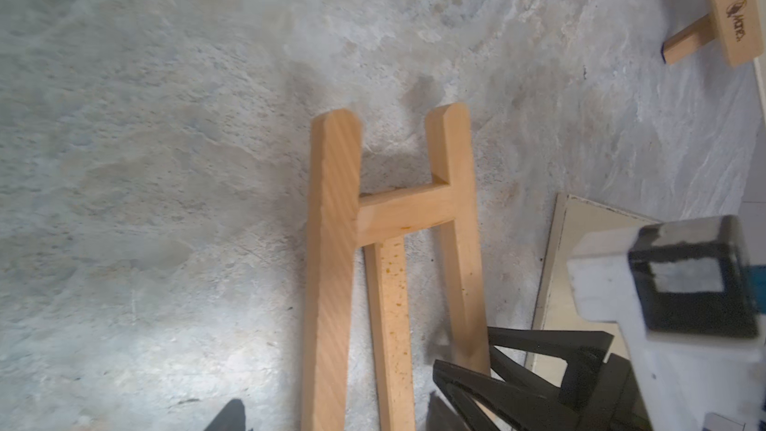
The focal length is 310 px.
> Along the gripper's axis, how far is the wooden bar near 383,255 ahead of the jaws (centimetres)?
8.1 cm
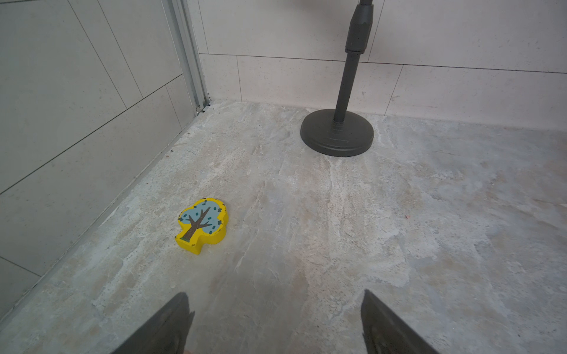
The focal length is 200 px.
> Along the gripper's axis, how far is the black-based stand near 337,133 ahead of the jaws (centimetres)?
23.9 cm
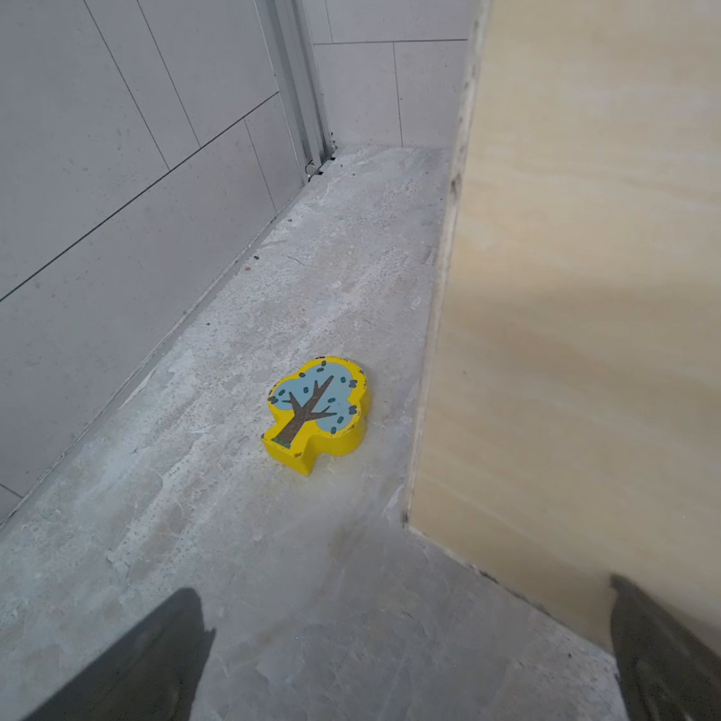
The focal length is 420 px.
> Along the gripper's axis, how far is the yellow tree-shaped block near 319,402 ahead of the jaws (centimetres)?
10.9 cm
